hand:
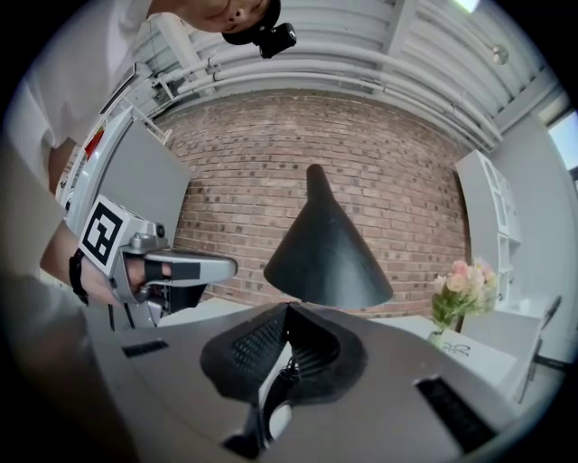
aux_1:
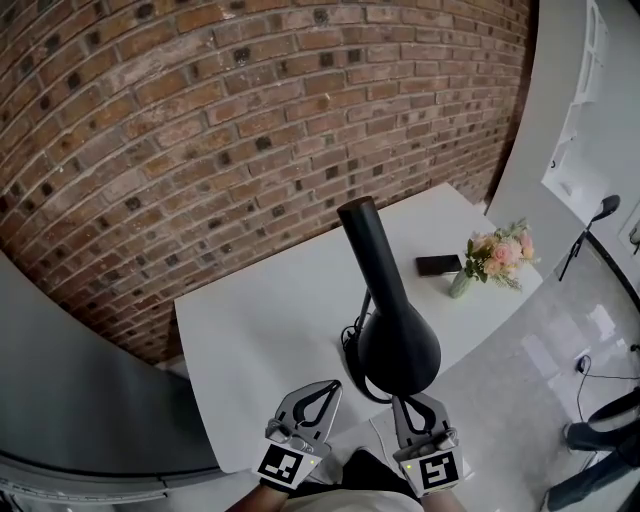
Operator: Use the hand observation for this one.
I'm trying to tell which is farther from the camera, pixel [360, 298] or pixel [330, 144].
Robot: pixel [330, 144]
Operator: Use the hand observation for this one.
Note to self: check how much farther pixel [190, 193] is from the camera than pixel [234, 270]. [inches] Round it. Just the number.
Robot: 26
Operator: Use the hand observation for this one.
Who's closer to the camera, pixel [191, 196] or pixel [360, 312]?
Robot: pixel [360, 312]
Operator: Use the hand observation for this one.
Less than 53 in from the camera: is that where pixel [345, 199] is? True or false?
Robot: True.
